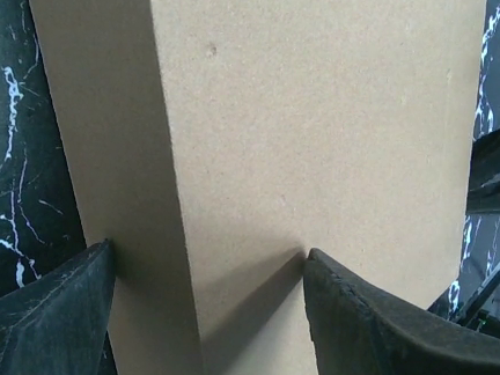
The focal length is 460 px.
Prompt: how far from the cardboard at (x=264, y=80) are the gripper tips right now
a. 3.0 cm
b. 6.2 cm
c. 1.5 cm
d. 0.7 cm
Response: b

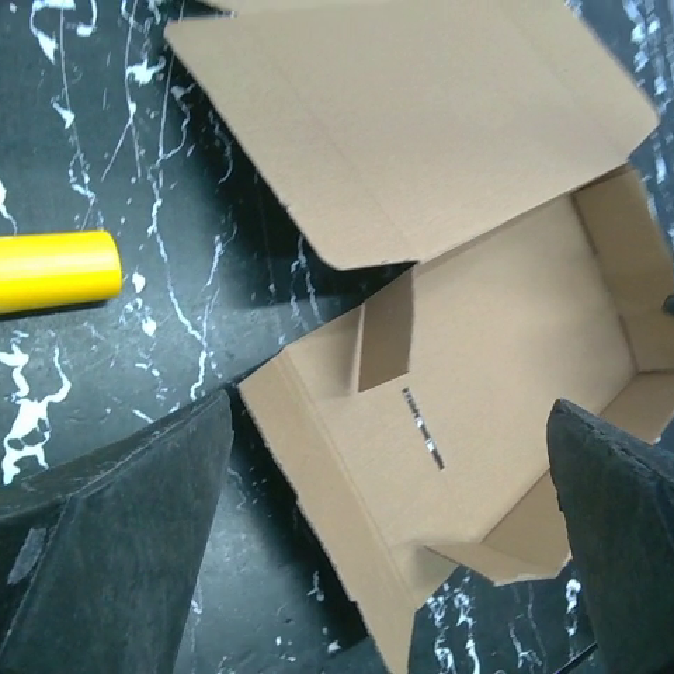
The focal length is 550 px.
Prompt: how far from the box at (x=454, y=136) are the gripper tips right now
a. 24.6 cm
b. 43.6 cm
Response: a

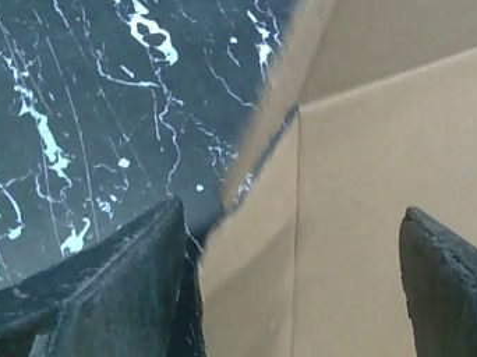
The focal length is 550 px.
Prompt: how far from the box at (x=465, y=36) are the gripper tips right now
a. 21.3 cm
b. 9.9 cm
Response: b

